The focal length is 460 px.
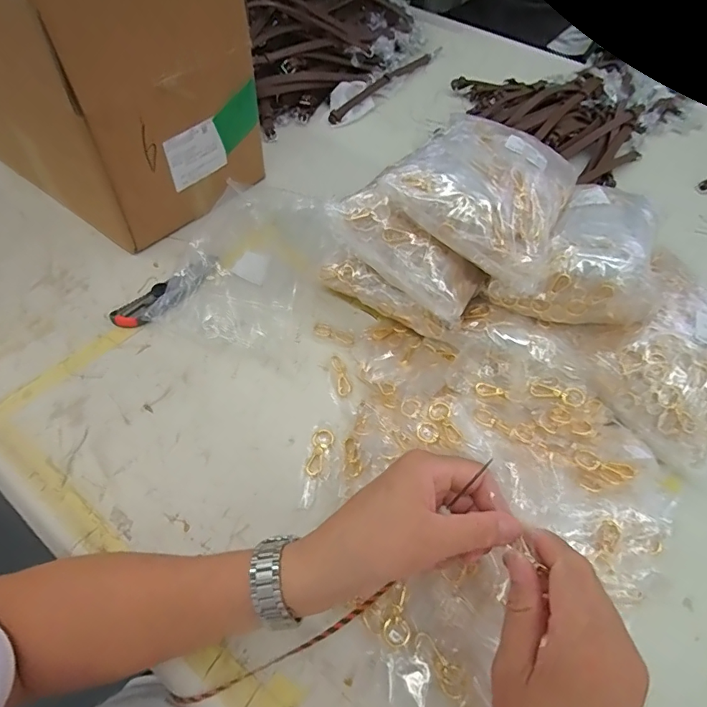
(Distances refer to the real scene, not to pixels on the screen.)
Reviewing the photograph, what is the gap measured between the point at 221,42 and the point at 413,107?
0.48 m

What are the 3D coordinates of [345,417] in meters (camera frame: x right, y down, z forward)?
(-0.008, 0.068, 0.486)

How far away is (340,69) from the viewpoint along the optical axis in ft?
2.97

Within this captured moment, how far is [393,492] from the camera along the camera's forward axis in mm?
309

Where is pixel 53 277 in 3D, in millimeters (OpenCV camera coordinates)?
(-379, -95, 582)

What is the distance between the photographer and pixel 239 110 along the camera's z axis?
63.7 centimetres

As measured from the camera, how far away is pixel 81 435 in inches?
18.15

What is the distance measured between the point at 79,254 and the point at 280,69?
0.50m

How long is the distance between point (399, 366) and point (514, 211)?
0.20 m

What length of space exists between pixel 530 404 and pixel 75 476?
446mm

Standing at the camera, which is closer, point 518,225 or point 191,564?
point 191,564

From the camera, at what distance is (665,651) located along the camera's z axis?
379 millimetres

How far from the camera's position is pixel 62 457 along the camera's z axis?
443 mm

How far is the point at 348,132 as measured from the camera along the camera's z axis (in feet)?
2.83

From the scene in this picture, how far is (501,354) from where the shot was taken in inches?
20.11

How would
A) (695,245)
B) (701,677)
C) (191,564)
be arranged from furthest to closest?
(695,245)
(701,677)
(191,564)

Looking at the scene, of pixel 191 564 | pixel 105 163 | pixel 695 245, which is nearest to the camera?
pixel 191 564

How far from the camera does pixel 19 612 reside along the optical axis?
0.977 ft

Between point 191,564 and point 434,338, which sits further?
point 434,338

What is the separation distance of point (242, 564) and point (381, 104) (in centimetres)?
87.4

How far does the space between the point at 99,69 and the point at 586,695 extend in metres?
0.62

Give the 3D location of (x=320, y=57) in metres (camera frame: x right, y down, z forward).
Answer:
(-0.063, -0.563, 0.876)

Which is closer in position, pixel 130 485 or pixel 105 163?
pixel 130 485
